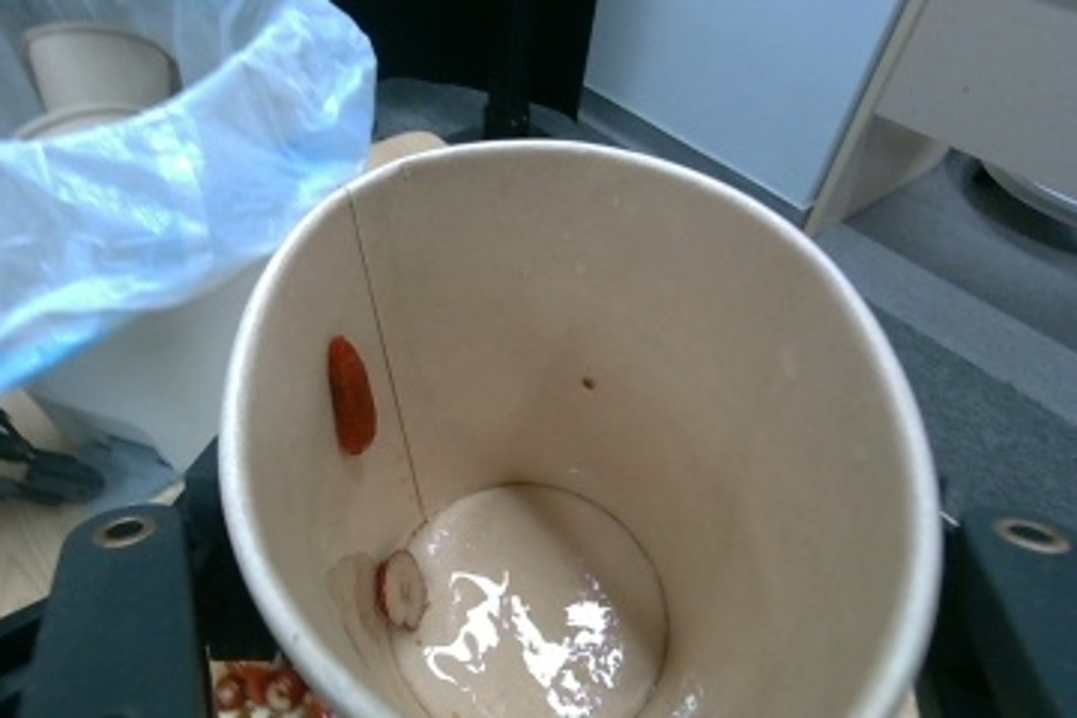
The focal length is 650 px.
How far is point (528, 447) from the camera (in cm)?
16.4
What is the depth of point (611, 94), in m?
1.819
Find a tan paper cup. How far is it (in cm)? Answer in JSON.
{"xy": [722, 489], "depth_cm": 11.1}
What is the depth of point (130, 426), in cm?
37.2
